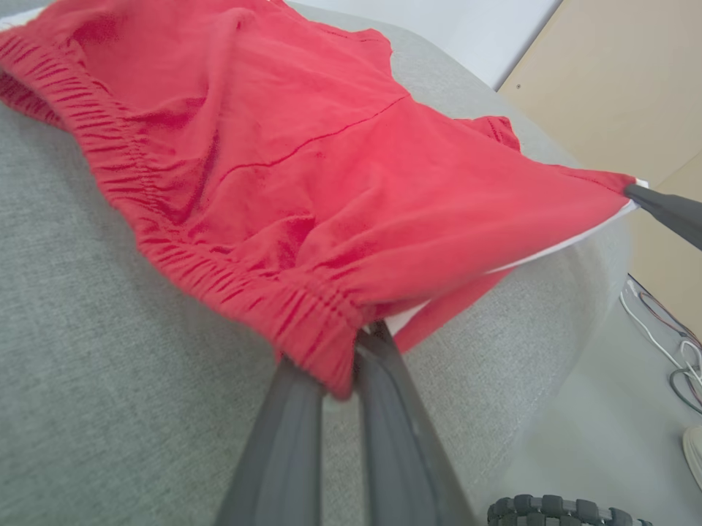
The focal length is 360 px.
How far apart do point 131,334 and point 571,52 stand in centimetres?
140.6

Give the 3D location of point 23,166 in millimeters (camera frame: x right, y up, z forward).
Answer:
(-134, 40, 132)

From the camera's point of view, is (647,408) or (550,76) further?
(550,76)

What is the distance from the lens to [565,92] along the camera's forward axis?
1137mm

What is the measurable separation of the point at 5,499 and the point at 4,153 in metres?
0.131

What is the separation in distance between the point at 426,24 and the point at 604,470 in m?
1.084

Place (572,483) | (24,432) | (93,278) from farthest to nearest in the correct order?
(572,483) → (93,278) → (24,432)

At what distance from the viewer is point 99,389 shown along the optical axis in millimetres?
103

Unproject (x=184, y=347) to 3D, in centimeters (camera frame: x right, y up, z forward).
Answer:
(-5.8, -3.0, 12.2)

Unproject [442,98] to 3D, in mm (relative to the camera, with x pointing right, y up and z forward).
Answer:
(110, 200, 433)

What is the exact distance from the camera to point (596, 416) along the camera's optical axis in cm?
91.8

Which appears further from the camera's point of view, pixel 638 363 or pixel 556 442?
pixel 638 363

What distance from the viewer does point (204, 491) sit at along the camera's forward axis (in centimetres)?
10.4

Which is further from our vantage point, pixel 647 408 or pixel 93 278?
pixel 647 408

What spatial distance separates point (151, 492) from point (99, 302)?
63mm

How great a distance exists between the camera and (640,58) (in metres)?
0.992

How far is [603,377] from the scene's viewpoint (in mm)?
1003

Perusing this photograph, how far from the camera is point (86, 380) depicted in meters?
0.103

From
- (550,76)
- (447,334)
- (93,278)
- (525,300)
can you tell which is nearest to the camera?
(93,278)

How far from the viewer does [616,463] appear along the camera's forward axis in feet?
2.688

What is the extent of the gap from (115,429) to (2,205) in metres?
0.095

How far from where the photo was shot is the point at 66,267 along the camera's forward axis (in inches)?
4.63
